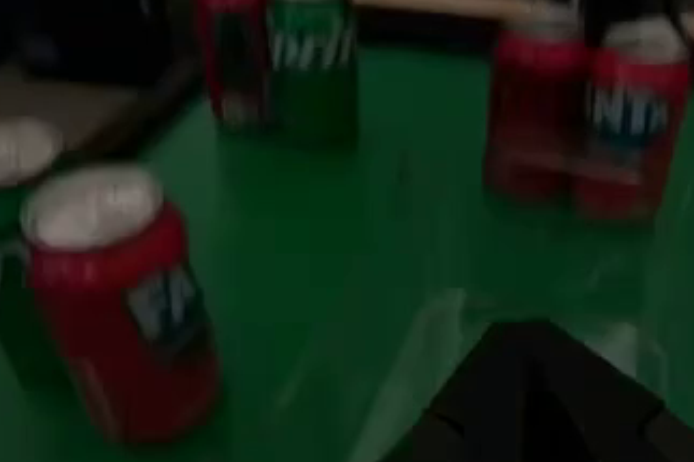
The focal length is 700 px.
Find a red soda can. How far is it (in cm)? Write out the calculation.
Location: (641, 69)
Edge pixels: (614, 217), (652, 18)
Apparent size = √((652 - 614)² + (217 - 18)²) = 203 px
Actual size ≈ 13.4 cm
Distance from the camera = focal length · actual size / apparent size = 700 · 13.4 / 203 = 46.2 cm
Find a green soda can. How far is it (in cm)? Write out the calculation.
Location: (310, 13)
Edge pixels: (272, 57), (356, 54)
Apparent size = √((356 - 272)² + (57 - 54)²) = 84 px
Actual size ≈ 6.2 cm
Distance from the camera = focal length · actual size / apparent size = 700 · 6.2 / 84 = 51.7 cm
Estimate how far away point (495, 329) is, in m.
0.102
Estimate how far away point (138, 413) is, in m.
0.322
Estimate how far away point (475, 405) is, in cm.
7.6
